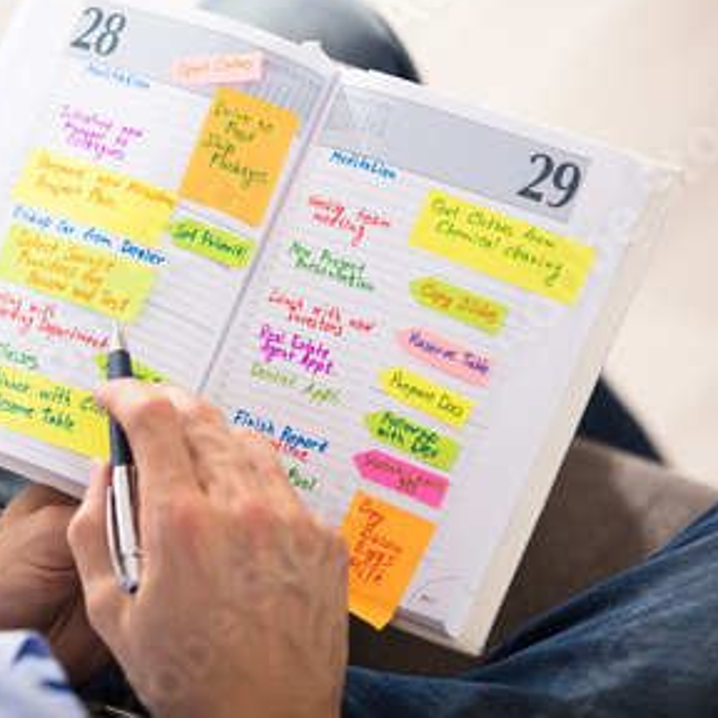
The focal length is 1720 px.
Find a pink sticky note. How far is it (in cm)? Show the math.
Position in the image: (402, 477)
Opposite edges: (355, 457), (445, 492)
Size in pixels = √((445 − 355)² + (492 − 457)²) = 97 px
True size ≈ 3.9 cm
Distance from the camera = focal length × true size ÷ size in pixels = 1720 × 3.9 ÷ 97 = 69.2 cm
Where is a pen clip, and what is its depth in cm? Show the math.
Position in the image: (115, 547)
Opposite edges: (108, 487), (128, 592)
Size in pixels = √((128 − 108)² + (592 − 487)²) = 107 px
True size ≈ 3.9 cm
Distance from the camera = focal length × true size ÷ size in pixels = 1720 × 3.9 ÷ 107 = 62.7 cm
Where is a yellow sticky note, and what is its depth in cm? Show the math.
Position in the image: (502, 248)
Opposite edges: (420, 215), (587, 277)
Size in pixels = √((587 − 420)² + (277 − 215)²) = 178 px
True size ≈ 7.2 cm
Distance from the camera = focal length × true size ÷ size in pixels = 1720 × 7.2 ÷ 178 = 69.6 cm
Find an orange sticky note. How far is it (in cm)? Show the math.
Position in the image: (382, 557)
Opposite edges: (375, 627), (385, 502)
Size in pixels = √((385 − 375)² + (627 − 502)²) = 125 px
True size ≈ 5.0 cm
Distance from the camera = focal length × true size ÷ size in pixels = 1720 × 5.0 ÷ 125 = 68.8 cm
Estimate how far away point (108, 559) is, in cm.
63.1
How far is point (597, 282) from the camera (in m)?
0.690
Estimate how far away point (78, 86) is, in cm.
70.9
